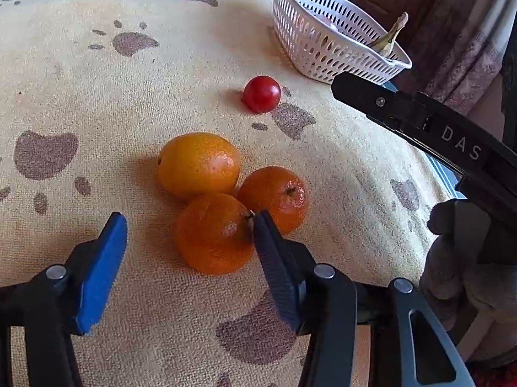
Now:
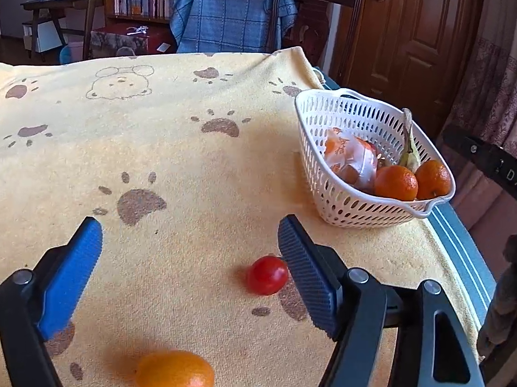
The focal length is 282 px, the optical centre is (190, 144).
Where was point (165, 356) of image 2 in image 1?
[191, 133]
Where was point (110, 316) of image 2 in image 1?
[116, 126]
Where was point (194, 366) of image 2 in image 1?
[222, 142]
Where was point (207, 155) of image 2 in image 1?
[191, 15]
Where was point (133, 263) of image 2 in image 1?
[135, 82]
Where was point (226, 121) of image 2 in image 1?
out of view
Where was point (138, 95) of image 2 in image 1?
out of view
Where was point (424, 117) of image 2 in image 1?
hidden
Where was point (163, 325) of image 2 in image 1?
[171, 131]
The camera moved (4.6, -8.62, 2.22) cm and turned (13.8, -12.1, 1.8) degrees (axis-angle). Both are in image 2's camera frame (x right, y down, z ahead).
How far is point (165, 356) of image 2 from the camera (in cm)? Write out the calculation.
Same point in image 1: (191, 133)
Lens distortion: too large to triangulate
Depth by eye ≈ 12.2 cm
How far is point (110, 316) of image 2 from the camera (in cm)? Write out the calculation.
Same point in image 1: (116, 126)
Lens distortion: too large to triangulate
Depth by eye ≈ 16.3 cm
